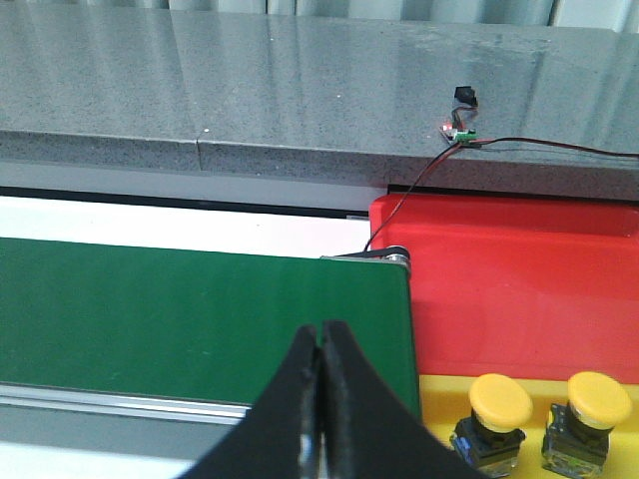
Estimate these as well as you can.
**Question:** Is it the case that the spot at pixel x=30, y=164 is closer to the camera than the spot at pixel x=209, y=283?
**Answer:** No.

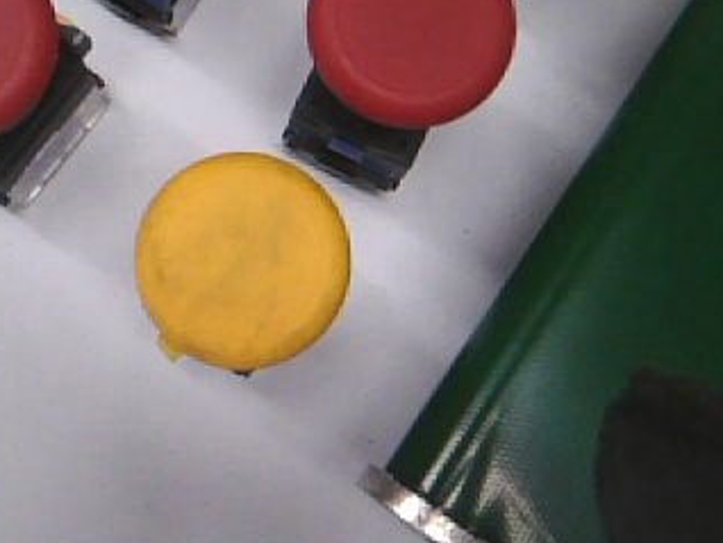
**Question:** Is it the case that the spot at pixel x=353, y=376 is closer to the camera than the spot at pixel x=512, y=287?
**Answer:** No.

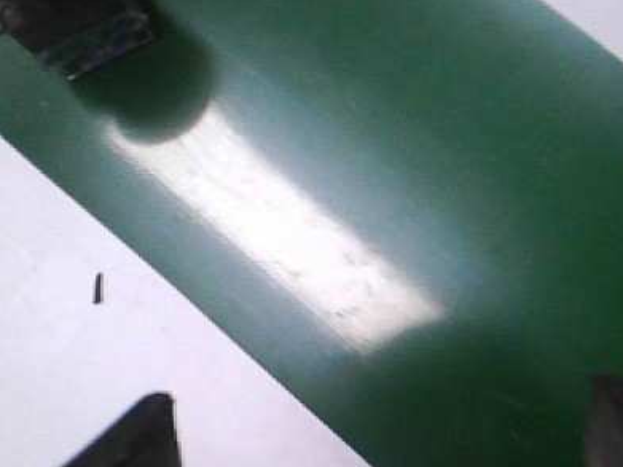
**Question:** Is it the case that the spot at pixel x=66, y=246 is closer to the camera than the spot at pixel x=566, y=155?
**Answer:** No.

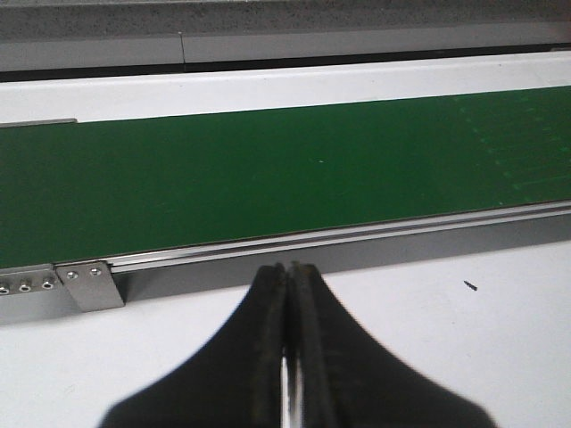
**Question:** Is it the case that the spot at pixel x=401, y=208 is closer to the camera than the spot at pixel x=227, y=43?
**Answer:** Yes.

